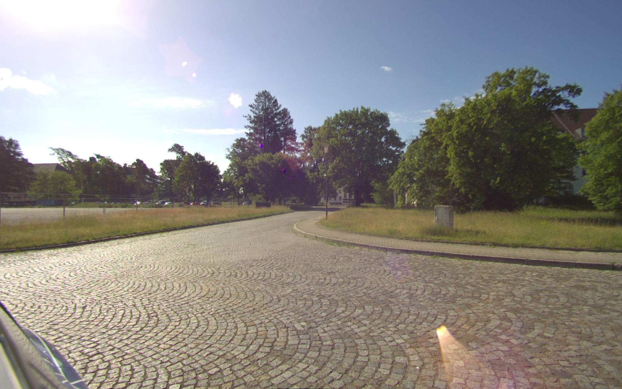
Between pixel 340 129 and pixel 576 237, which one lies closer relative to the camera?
pixel 576 237

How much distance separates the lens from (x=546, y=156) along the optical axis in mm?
24915

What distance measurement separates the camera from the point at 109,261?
8712mm

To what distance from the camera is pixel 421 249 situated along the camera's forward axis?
1034 centimetres

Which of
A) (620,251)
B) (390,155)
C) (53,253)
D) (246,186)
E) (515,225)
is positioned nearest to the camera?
(620,251)

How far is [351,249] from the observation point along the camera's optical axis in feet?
39.2

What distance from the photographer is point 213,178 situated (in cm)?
6730

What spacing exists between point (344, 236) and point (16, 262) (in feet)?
37.1

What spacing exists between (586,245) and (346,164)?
50305mm

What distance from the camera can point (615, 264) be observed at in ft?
24.4

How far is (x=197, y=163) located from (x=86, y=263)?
65.2 meters

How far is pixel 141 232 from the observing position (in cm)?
1682

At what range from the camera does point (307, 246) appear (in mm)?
12314

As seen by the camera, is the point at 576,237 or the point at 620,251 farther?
the point at 576,237

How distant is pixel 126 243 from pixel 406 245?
11647 millimetres

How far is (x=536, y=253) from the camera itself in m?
8.92

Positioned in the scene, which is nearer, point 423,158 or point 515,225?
point 515,225

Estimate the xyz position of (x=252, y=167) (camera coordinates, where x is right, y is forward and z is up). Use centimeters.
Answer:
(-1070, 6440, 505)

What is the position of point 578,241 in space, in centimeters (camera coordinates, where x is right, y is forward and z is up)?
(802, 954, -136)

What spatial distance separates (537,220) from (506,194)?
16.6 meters

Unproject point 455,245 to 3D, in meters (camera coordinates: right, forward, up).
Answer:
(4.95, 10.68, -1.68)

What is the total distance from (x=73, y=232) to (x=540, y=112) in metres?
33.6

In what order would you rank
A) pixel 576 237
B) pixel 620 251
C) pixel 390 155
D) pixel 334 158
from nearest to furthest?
1. pixel 620 251
2. pixel 576 237
3. pixel 390 155
4. pixel 334 158
